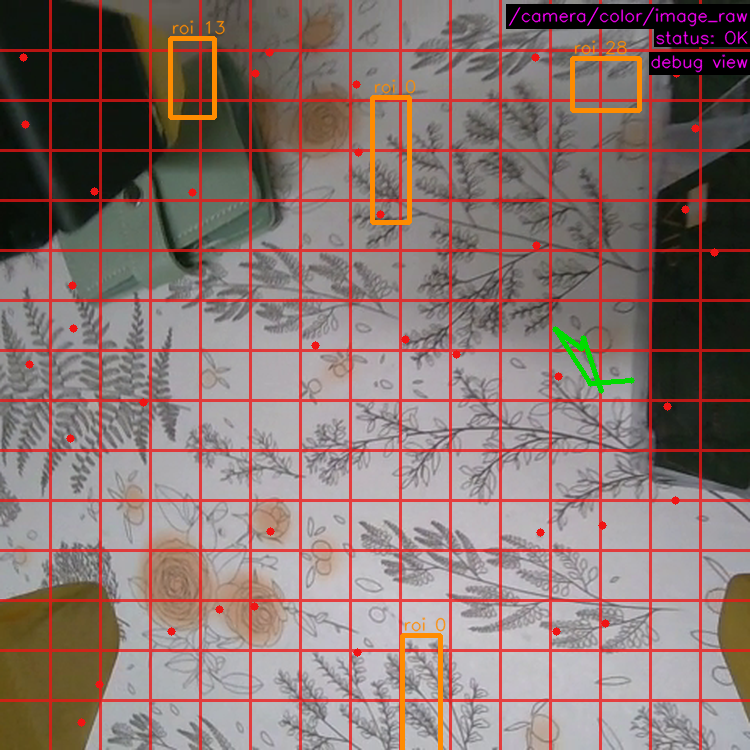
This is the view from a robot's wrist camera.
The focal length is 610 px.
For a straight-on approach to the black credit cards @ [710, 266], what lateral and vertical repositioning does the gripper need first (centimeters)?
Slide 7.9 cm right and 3.0 cm up.

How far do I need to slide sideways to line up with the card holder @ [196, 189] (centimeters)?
From here, 8.5 cm left.

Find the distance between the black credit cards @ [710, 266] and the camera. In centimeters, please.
Its depth is about 16.1 cm.

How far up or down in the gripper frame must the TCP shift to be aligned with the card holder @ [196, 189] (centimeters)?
Approximately 3.6 cm up.

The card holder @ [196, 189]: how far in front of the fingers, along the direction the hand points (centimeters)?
Around 18.1 cm to go.

